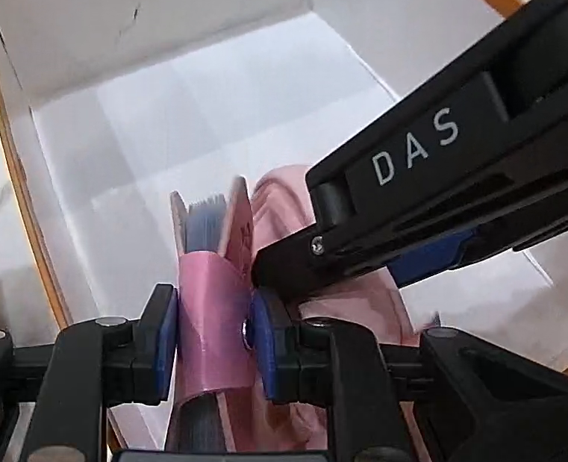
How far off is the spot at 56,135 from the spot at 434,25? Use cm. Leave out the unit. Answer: 22.4
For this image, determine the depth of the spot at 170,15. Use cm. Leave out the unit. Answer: 31.8
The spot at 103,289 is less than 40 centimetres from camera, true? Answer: Yes.
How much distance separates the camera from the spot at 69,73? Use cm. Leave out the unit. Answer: 31.1
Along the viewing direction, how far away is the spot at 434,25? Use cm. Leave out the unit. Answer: 26.7
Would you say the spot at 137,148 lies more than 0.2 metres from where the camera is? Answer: Yes.
